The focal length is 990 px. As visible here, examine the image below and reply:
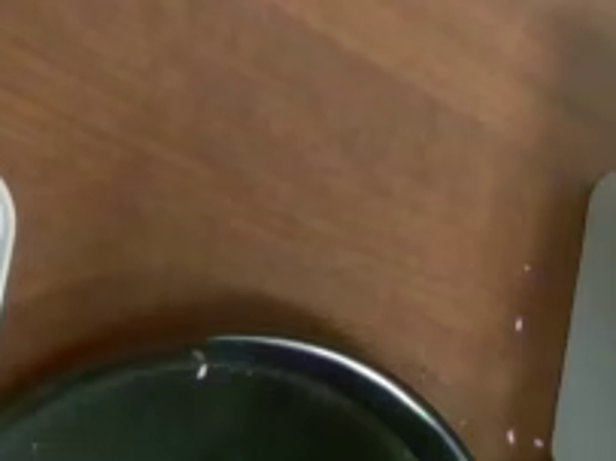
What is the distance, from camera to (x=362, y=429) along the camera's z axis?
0.464 metres

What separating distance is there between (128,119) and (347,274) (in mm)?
129

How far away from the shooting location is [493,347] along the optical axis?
52.1 centimetres

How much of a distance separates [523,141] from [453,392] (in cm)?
14.3

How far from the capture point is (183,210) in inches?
16.56

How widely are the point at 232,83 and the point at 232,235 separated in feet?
0.221

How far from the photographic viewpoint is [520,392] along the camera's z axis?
1.740 feet

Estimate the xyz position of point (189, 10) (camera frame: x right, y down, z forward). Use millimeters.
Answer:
(-52, -95, 429)

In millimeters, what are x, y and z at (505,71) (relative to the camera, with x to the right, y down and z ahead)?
(104, -84, 541)

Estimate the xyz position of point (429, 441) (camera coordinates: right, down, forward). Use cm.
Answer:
(5.7, 10.1, 47.2)

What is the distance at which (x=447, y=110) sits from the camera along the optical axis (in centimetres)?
51.4

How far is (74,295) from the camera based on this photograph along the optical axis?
0.388 m

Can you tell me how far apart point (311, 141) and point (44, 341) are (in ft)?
0.520

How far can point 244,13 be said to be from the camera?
1.464 ft

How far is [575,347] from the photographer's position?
0.549 metres

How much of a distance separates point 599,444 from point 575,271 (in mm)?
98

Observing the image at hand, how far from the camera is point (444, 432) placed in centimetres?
47.0
